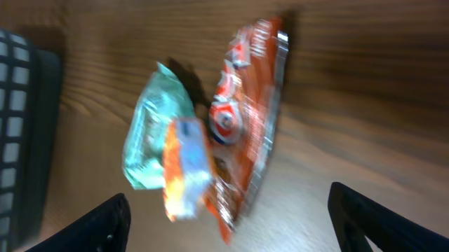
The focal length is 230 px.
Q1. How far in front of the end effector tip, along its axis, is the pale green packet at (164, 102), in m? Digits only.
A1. 0.104

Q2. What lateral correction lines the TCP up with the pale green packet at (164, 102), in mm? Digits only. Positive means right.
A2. -48

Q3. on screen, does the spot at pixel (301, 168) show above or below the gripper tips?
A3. above

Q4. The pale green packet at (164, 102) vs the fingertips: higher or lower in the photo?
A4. higher

